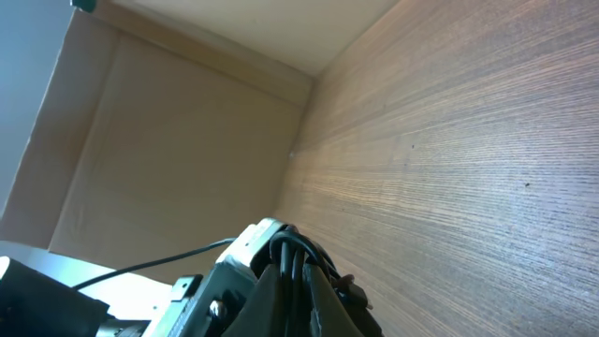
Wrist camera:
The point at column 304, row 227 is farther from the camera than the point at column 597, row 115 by 17.7 inches.
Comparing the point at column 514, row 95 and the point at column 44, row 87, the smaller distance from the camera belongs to the point at column 514, row 95.
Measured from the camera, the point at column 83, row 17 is 34.9 inches away.
